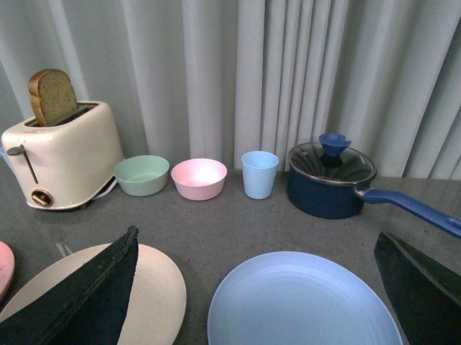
sideways + vertical offset from gripper axis to the cream-beige plate near (152, 291)
Measure in cm. Reply in plain English.
Answer:
The offset is 11.5 centimeters left and 26.0 centimeters down.
How far does the light blue plate near (302, 302) sit to either side of the jaws? Measure in cm. Reply in plain English.
Answer:
It's 8.8 centimeters right.
fingertips to the cream-beige plate near (152, 291), forward component along the gripper's pointing direction only? Measure in cm. Reply in plain English.
Answer:
Roughly 18.0 centimeters.
In the approach direction, what's the distance between the fingertips and the light blue plate near (302, 302)? Measure in cm. Reply in plain English.
Answer:
It's 17.1 centimeters.
